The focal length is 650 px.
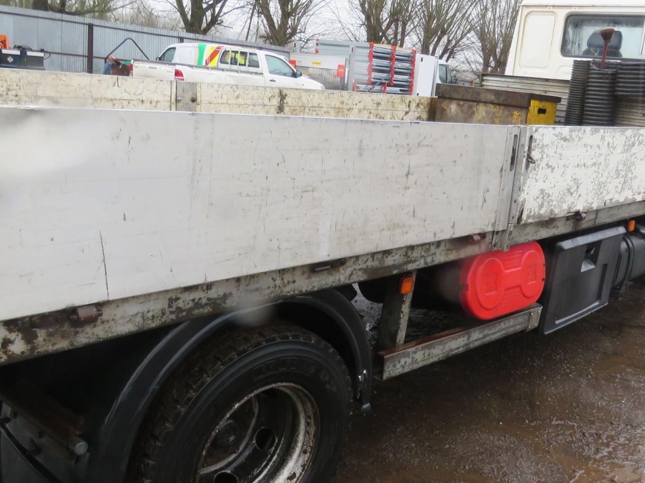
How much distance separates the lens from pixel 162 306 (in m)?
1.91

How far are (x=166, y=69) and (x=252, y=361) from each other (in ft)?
44.9

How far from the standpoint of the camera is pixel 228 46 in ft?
56.8

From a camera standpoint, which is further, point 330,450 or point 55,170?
point 330,450

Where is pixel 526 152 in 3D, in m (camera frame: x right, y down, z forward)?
(0.94, -0.41, 2.93)

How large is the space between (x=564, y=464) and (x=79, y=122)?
2776 mm

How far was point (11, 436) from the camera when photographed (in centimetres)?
222

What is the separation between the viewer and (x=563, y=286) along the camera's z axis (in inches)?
146

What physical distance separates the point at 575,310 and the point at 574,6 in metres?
3.28

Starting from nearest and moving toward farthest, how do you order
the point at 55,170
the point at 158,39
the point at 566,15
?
1. the point at 55,170
2. the point at 566,15
3. the point at 158,39

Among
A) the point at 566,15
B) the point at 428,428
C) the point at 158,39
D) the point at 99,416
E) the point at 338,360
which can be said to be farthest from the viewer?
the point at 158,39

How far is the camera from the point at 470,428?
11.4ft

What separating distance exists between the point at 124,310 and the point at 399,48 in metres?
23.1

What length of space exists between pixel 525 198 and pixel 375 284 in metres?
0.83

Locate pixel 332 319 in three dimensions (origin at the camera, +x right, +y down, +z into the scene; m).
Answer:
(0.04, 0.29, 2.44)

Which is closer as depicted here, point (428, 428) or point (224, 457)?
point (224, 457)

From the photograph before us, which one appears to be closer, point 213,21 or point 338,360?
point 338,360

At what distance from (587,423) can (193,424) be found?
253 cm

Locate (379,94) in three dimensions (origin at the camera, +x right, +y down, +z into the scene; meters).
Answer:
(0.41, -1.03, 4.58)

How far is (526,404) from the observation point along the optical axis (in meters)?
3.80

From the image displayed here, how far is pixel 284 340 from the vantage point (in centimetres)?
222

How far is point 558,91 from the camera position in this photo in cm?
577

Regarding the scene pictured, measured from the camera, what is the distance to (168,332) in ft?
6.53
